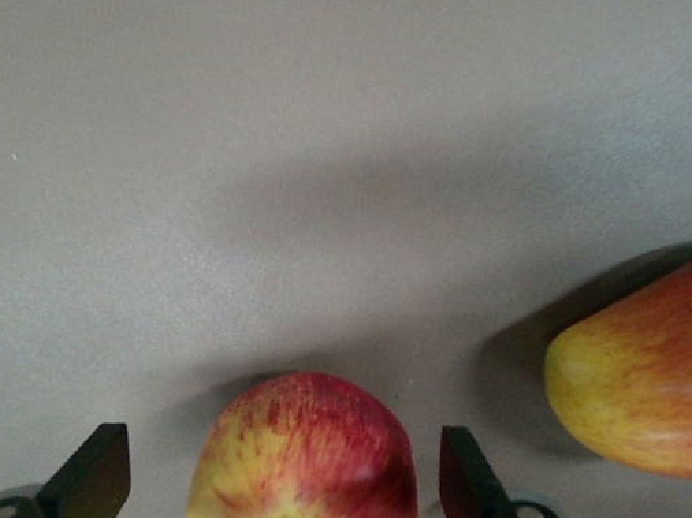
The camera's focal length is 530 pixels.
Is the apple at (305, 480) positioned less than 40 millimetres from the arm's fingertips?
Yep.
